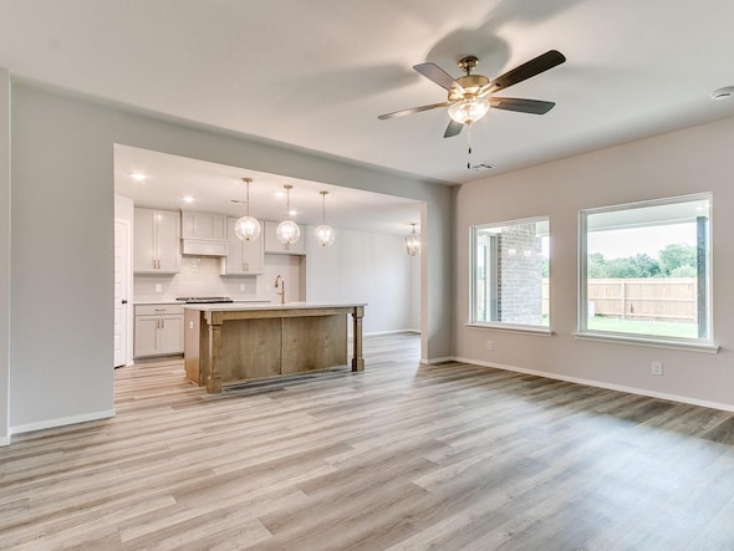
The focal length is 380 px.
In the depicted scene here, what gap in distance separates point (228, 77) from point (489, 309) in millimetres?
4635

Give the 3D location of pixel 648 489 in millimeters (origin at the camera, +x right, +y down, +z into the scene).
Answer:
(1651, 1252, 2189)

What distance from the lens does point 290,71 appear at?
2.88m

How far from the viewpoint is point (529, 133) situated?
398cm

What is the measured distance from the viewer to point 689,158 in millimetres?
3795

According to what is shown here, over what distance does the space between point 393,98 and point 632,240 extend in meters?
3.22

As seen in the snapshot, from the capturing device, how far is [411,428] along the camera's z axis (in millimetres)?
3164

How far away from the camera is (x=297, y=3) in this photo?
219cm

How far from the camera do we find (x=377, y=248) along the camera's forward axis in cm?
988

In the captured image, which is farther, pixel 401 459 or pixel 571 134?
pixel 571 134

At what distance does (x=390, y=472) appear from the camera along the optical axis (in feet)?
7.97

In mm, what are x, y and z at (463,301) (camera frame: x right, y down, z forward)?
(1536, 413, 6043)

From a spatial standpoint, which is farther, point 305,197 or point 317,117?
point 305,197

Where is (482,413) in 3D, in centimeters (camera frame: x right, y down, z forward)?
(107, 128, 352)

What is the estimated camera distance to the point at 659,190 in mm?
4008

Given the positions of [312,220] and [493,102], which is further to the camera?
[312,220]

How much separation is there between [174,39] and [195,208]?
452 cm

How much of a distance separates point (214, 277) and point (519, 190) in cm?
573

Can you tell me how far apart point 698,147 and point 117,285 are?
24.1ft

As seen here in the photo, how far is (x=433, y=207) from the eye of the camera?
604 centimetres

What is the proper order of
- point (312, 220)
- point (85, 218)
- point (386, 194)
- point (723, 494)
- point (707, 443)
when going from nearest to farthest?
point (723, 494) < point (707, 443) < point (85, 218) < point (386, 194) < point (312, 220)

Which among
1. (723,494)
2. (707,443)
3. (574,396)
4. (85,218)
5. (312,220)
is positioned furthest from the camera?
(312,220)

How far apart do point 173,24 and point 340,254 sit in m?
6.92
